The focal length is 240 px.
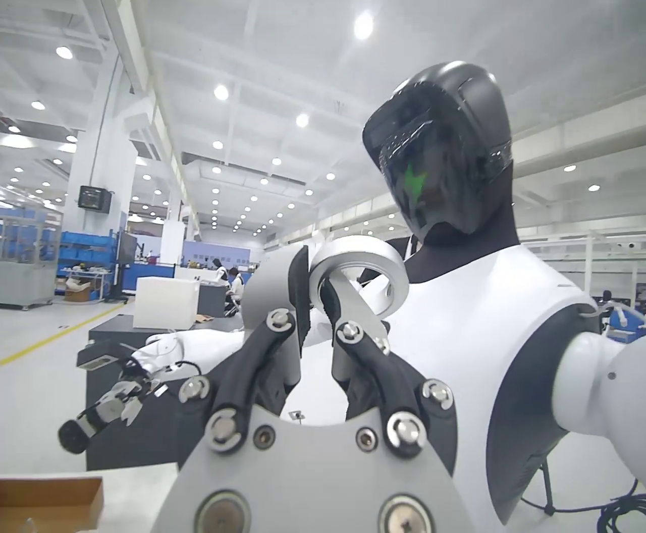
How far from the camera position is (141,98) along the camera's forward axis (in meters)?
4.756

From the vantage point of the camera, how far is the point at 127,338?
1.053 m

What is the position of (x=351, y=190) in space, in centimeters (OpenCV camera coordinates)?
(127.8, -277.6, 836.3)

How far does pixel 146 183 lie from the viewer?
7424 millimetres

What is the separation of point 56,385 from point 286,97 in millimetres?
5955

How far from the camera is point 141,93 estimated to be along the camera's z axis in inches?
183.46

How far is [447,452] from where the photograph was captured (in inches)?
2.39

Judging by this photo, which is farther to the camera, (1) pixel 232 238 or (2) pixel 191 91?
(1) pixel 232 238

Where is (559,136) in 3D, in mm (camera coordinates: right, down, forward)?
(5450, -2976, 4891)

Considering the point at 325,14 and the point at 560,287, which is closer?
the point at 560,287

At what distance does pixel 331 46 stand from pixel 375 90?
1.230 metres

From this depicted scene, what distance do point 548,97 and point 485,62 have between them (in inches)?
65.66

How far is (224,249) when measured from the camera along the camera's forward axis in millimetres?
7934

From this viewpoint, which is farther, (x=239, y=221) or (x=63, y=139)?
(x=239, y=221)

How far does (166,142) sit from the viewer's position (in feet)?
20.405

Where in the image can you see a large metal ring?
(361, 268)

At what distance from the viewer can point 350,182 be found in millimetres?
7970

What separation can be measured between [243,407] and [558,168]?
333.20 inches
